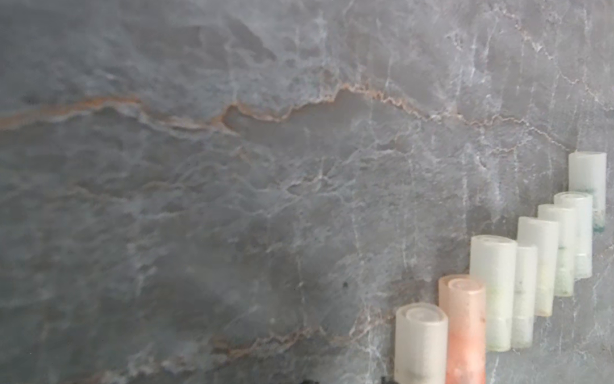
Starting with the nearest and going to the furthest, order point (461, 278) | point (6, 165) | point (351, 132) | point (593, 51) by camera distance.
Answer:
point (6, 165) < point (351, 132) < point (461, 278) < point (593, 51)

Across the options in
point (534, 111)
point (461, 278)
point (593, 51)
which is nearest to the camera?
point (461, 278)

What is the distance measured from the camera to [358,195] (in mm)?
104

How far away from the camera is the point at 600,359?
21.7cm

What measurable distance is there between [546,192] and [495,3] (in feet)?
0.269

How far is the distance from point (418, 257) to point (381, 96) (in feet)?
0.162

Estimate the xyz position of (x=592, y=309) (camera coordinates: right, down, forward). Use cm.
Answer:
(16.6, 6.3, 20.3)

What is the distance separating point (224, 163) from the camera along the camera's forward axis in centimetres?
8.4

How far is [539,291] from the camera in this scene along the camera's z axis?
0.462ft

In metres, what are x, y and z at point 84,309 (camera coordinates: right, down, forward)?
(-0.039, 0.019, 0.074)

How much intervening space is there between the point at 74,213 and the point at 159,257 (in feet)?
0.054

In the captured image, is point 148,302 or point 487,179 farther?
point 487,179

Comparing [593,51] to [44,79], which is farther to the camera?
[593,51]

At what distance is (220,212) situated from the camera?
8.5cm

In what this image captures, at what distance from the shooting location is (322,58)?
95mm

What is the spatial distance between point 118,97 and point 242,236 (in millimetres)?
35

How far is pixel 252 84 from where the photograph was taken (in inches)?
3.37

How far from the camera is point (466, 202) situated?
13.1 cm

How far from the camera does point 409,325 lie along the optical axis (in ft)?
0.360

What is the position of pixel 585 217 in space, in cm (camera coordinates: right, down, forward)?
(12.5, 1.1, 15.7)

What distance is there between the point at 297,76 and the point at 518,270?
104 millimetres

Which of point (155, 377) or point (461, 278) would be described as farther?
point (461, 278)

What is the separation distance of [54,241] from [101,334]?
0.018 meters
